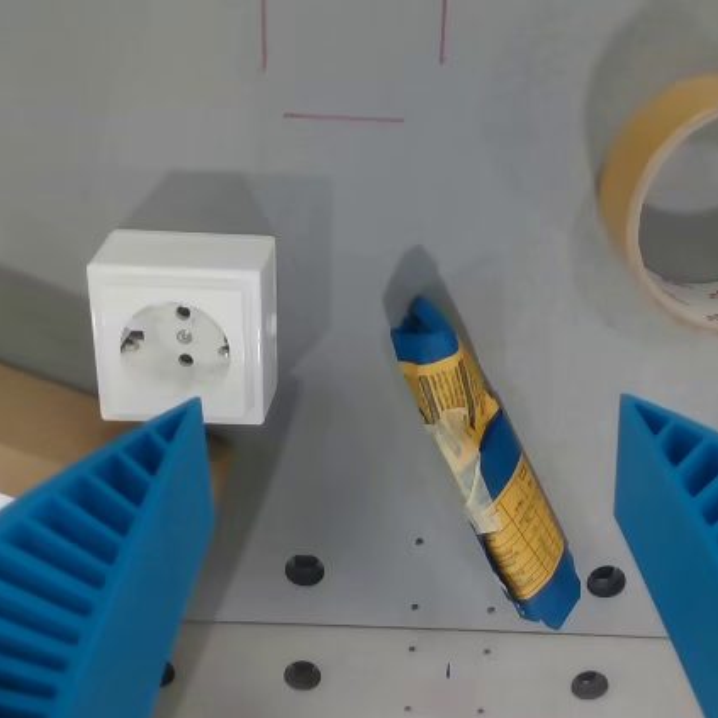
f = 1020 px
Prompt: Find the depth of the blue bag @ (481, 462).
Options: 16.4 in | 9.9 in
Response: 16.4 in

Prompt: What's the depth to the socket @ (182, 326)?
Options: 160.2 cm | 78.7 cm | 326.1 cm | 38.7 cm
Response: 38.7 cm

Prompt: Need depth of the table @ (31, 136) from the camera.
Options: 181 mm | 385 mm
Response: 385 mm

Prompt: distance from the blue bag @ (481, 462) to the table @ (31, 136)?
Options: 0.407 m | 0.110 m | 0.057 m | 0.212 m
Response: 0.212 m

